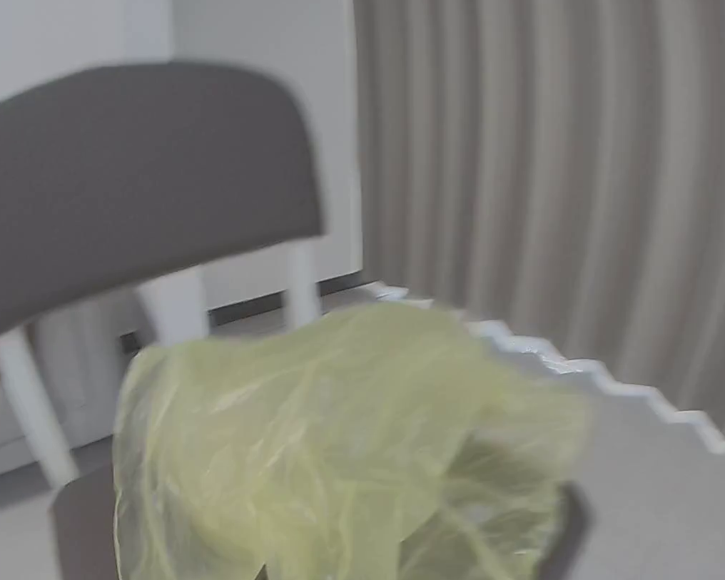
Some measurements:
### what depth is the spot at <595, 557> at
[centimetres] Roughly is fine. Return JSON.
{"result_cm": 54}

### From where this photo was taken, how far away is the spot at <616, 490> in centimetres? Roughly is fine. Return JSON.
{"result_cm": 68}

### Compute the norm of the vector from the spot at <616, 490> to the spot at <593, 462>. [centimetres] Roughly is fine. Return JSON.
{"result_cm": 9}

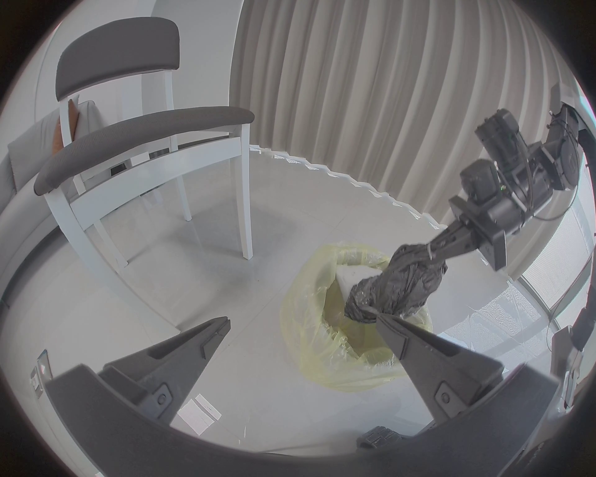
### what depth is the spot at <192, 238> at
[centimetres] Roughly is fine. Return JSON.
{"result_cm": 60}

### From where this photo was taken, how far away is the spot at <209, 149> in centimetres? Roughly is fine. Return JSON.
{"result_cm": 24}

### Compute the norm of the vector from the spot at <218, 188> to the spot at <209, 149>. [centimetres] Roughly is fine. Return JSON.
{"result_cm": 76}

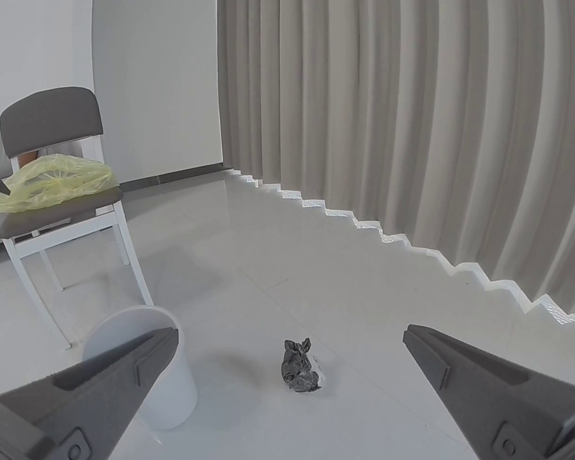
### what depth is the spot at <166, 222> at
[centimetres] Roughly is fine. Return JSON.
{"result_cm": 147}

### From where this photo was taken, how far away is the spot at <343, 217> in centimetres? Roughly is fine. Return JSON.
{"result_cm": 152}

### Compute the norm of the vector from the spot at <343, 217> to the spot at <415, 96>. [centimetres] Roughly is fine. Return JSON.
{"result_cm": 82}

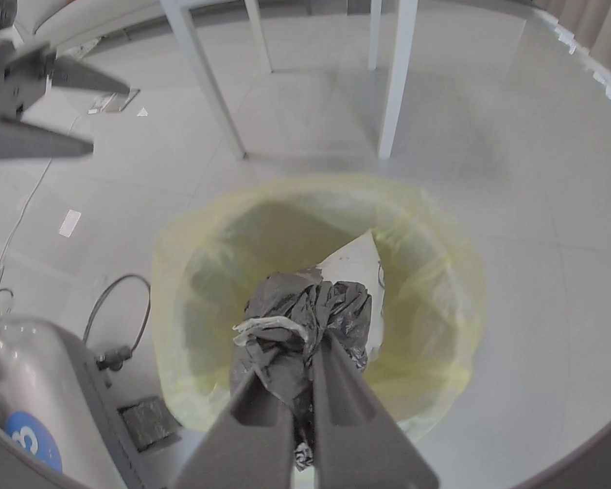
### what depth is the spot at <113, 306> at
[centimetres] Roughly is fine. Return JSON.
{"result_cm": 44}

### From where this photo was taken, how far away is the spot at <129, 235> in centimetres? Roughly is fine. Return JSON.
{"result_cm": 51}

### Compute the norm of the vector from the spot at <427, 140> to the spot at <129, 235>. [centimetres] Roughly is fine. Return JSON.
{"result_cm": 73}

